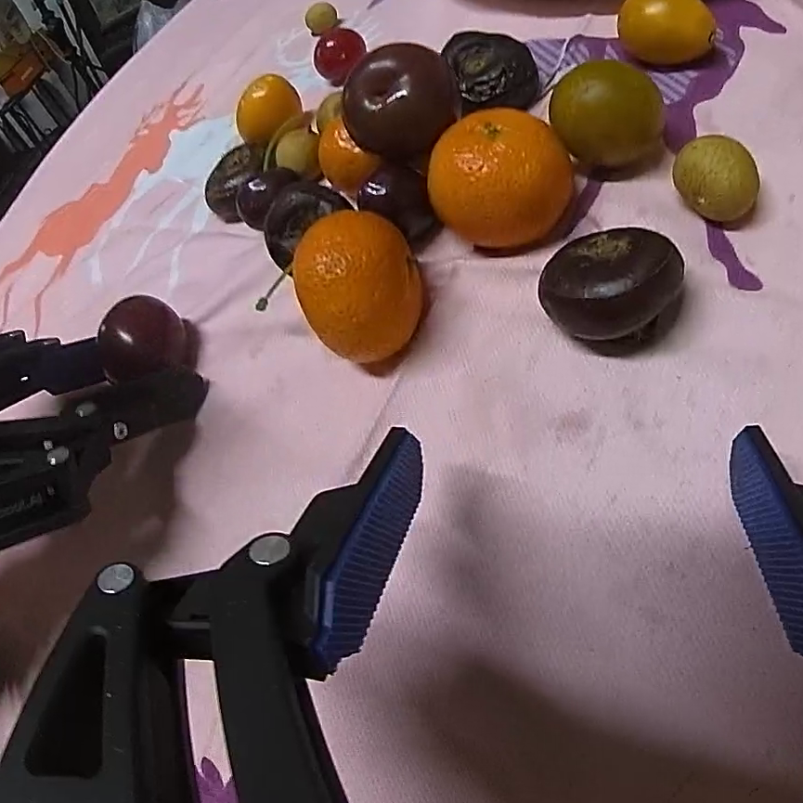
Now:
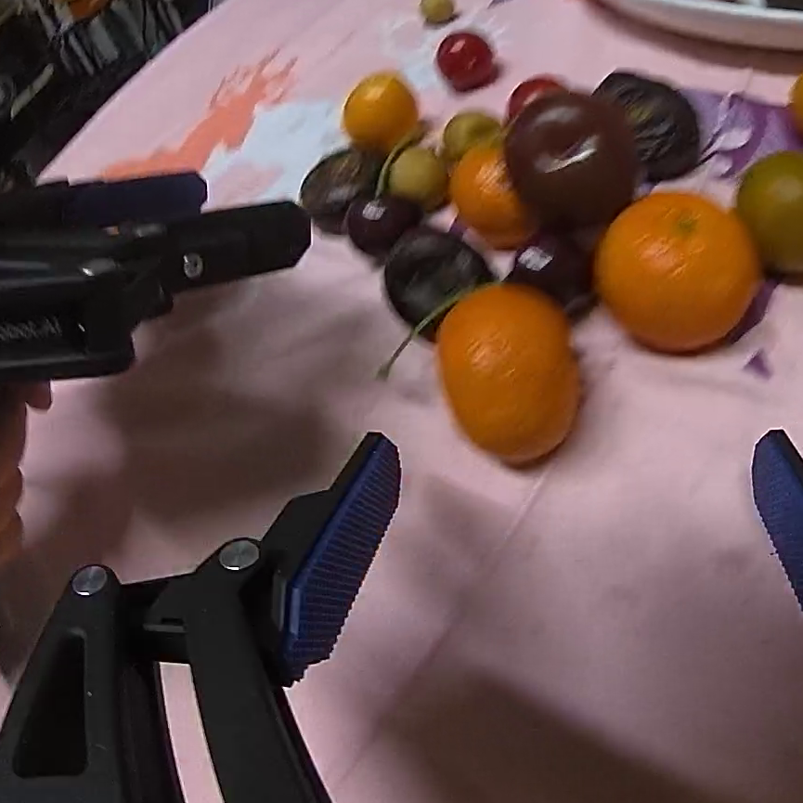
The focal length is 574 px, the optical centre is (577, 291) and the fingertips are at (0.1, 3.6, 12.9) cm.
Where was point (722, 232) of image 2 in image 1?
[524, 131]
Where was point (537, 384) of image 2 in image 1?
[369, 282]
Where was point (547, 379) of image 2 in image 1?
[380, 279]
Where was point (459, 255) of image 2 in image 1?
[321, 203]
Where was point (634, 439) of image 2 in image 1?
[475, 330]
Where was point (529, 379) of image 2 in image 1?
[361, 278]
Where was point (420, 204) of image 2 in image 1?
[300, 175]
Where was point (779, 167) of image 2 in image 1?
[583, 74]
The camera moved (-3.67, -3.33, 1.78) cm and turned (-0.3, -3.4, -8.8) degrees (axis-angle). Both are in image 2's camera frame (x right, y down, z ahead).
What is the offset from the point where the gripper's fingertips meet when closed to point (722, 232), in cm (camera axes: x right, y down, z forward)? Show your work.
In image 1: (524, 131)
Lens distortion: small
Without the rotation = (524, 131) rotated by (0.3, 3.4, 8.8) degrees = (583, 125)
Disparity in x = 583 - 722 = -139 px
Pixels from centre = 583 - 577 = 6 px
Depth = (focal length · move right - pixels from centre · move ahead) / disparity = (574 · (-3.67) - 6 · 1.78) / (-139) = (-2106.58 - 10.68) / (-139) = -2117.26 / (-139) = 15.2 cm
Right of the camera = (x - centre x) · depth / focal length = (722 - 577) · 15.2 / 574 = 3.8 cm
Down from the camera = (y - centre y) · depth / focal length = (232 - 291) · 15.2 / 574 = -1.6 cm
Offset = (right, down, depth) - fingertips = (3.8, -1.6, 15.2) - (0.1, 3.6, 12.9) = (3.7, -5.2, 2.3) cm
Would the fingertips close on that exact spot? no
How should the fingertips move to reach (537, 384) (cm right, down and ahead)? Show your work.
In image 1: (369, 282)
Lens distortion: small
Without the rotation = (369, 282) rotated by (0.3, 3.4, 8.8) degrees = (411, 251)
Disparity in y = 251 - 384 = -133 px
Pixels from centre = 251 - 291 = -40 px
Depth = (focal length · move down - pixels from centre · move ahead) / disparity = (574 · (-3.33) - (-40) · 1.78) / (-133) = (-1911.42 - (-71.2)) / (-133) = -1840.22 / (-133) = 13.8 cm
Right of the camera = (x - centre x) · depth / focal length = (537 - 577) · 13.8 / 574 = -1.0 cm
Down from the camera = (y - centre y) · depth / focal length = (384 - 291) · 13.8 / 574 = 2.2 cm
Offset = (right, down, depth) - fingertips = (-1.0, 2.2, 13.8) - (0.1, 3.6, 12.9) = (-1.1, -1.4, 0.9) cm
Would the fingertips close on that exact spot? maybe
